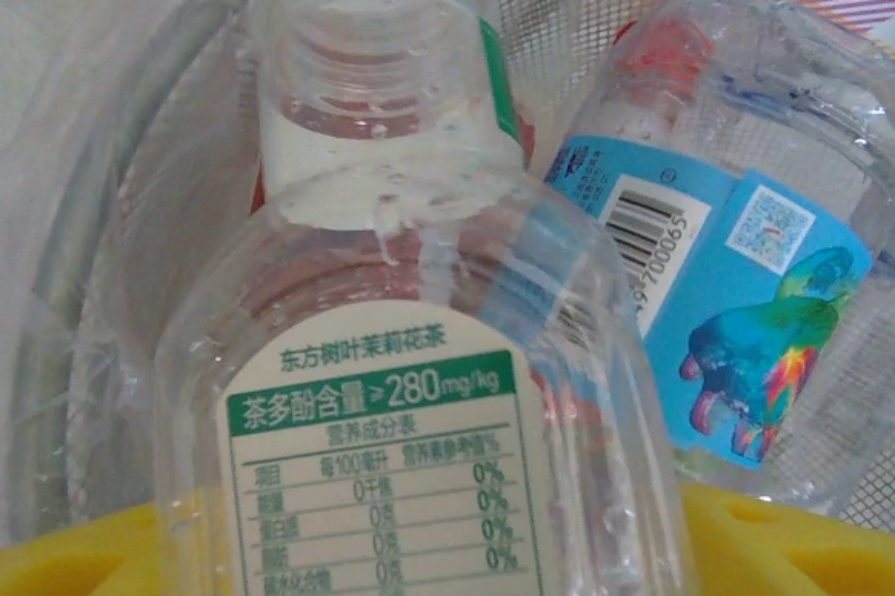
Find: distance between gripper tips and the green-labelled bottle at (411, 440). 3.9cm.
